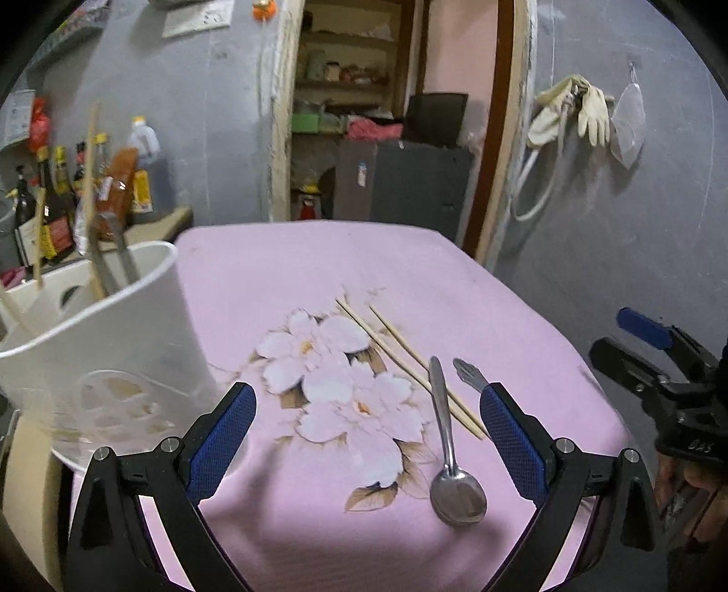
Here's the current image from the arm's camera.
Prompt: Farther one, the spot at pixel <519, 307> or the spoon at <448, 450>?
Response: Given the spot at pixel <519, 307> and the spoon at <448, 450>, the farther one from the lens is the spot at pixel <519, 307>.

Prompt: Does the spot at pixel <390, 317> appear deeper in the image than the spot at pixel <155, 267>? Yes or no?
Response: Yes

Prompt: Which is farther out, the spot at pixel <193, 255> or the spot at pixel <372, 184>?
Response: As for the spot at pixel <193, 255> and the spot at pixel <372, 184>, the farther away is the spot at pixel <372, 184>.

Prompt: How much distance lies between the spot at pixel <529, 512> and the spoon at <448, 450>, point to point in inches?
Response: Measured point to point, the spot at pixel <529, 512> and the spoon at <448, 450> are 3.0in apart.

